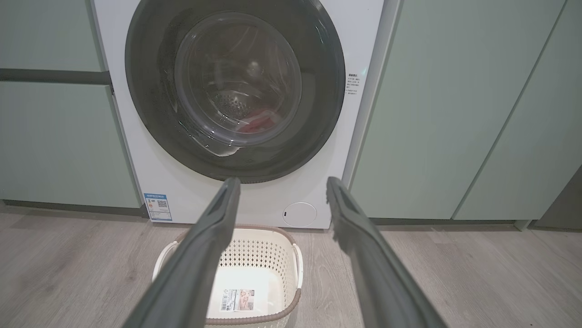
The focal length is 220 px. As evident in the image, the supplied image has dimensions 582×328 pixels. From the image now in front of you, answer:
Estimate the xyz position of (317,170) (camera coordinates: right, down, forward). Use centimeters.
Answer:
(7.9, 3.7, 65.2)

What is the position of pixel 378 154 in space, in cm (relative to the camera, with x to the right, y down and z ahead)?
(25.4, -0.9, 64.3)

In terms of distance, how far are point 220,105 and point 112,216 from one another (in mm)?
626

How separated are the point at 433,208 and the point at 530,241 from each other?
506 millimetres

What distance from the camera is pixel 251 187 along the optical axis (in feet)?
2.214

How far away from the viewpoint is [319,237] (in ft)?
2.544

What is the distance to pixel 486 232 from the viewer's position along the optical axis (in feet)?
2.888

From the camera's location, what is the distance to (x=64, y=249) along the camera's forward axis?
66.1cm

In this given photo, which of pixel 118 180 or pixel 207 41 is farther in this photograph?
pixel 118 180

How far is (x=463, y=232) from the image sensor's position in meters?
0.871

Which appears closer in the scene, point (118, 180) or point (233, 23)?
point (233, 23)

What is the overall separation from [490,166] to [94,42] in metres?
1.134

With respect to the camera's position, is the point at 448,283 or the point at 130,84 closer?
the point at 130,84

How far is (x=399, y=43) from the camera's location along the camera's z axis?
0.502 m

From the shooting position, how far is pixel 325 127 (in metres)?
0.543

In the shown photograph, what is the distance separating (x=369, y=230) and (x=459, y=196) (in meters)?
0.884

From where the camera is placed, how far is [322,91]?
51.2 cm

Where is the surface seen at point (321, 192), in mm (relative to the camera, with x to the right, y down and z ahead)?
(96, 107, 693)

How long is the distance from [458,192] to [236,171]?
0.727 m

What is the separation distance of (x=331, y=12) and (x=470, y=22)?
326 millimetres

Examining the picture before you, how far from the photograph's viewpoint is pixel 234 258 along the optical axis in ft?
2.045
